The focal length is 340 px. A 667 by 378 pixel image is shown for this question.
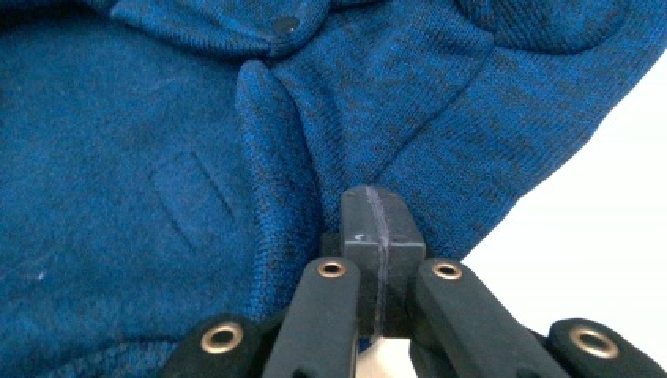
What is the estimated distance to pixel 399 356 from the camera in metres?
0.08

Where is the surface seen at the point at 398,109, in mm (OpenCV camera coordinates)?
(23, -28, 119)

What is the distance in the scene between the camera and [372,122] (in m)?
0.12

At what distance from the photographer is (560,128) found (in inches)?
4.11

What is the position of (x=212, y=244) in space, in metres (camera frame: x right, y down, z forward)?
(-0.036, 0.017, 0.103)

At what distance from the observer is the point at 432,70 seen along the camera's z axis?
0.424ft

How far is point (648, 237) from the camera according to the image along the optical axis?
113 millimetres

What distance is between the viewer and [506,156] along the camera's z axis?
103mm

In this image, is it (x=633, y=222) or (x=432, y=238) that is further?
(x=633, y=222)

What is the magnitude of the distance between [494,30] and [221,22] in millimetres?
116

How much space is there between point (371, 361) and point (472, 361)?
4.2 centimetres

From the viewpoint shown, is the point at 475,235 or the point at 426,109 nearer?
the point at 475,235

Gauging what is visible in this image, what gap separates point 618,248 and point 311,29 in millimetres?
142

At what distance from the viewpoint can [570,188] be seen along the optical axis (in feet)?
0.34

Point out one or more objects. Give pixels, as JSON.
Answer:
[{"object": "dark snap", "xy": [284, 25]}]

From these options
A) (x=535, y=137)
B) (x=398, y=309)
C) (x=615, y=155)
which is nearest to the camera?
(x=398, y=309)

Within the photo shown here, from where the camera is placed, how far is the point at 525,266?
11.2 cm
